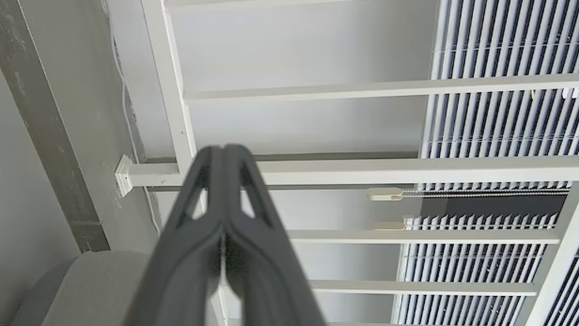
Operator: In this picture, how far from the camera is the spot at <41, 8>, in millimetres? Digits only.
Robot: 679
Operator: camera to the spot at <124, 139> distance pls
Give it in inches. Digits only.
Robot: 40.9
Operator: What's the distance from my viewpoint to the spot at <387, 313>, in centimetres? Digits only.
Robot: 142.3
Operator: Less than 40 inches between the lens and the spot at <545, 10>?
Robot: yes
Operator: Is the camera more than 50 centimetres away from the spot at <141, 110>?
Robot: yes
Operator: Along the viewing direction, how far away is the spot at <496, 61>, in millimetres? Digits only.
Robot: 882
